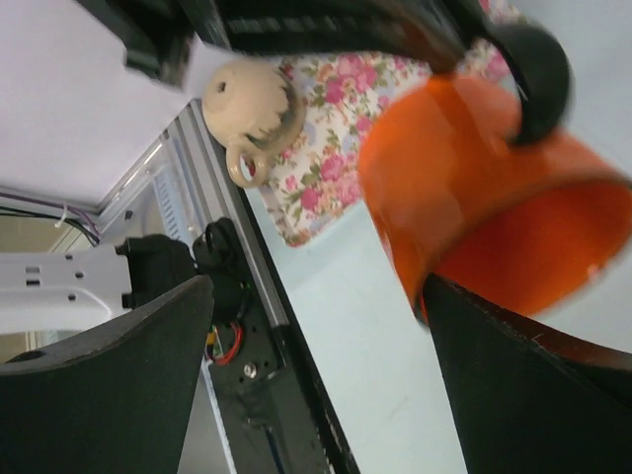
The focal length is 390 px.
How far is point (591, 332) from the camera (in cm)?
26.5
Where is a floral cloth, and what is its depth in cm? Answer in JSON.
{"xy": [348, 89], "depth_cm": 41.3}
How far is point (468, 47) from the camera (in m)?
0.124
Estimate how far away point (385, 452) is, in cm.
33.0
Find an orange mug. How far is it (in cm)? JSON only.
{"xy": [514, 222], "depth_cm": 18.1}
